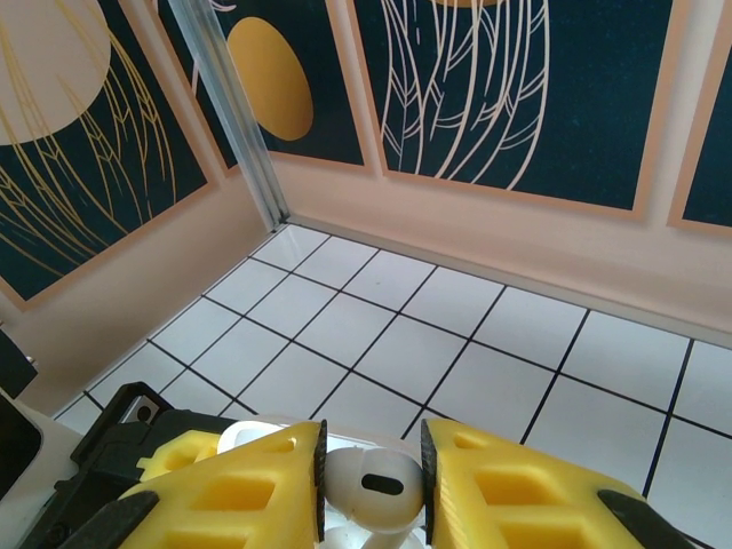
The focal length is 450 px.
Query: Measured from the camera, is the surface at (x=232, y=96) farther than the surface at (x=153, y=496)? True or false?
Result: true
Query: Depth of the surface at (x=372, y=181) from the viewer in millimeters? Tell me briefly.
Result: The surface at (x=372, y=181) sits about 661 millimetres away.
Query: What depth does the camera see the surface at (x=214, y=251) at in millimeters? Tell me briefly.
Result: Roughly 787 millimetres from the viewpoint.
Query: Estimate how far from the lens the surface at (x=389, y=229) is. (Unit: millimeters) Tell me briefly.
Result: It's roughly 709 millimetres from the lens.
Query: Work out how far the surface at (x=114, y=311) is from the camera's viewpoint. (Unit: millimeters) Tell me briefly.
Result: That's 675 millimetres.
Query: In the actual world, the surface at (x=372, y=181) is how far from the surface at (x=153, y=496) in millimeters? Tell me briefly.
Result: 625 millimetres or so.
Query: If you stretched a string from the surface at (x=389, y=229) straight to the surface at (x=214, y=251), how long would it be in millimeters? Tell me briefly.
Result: That's roughly 312 millimetres.
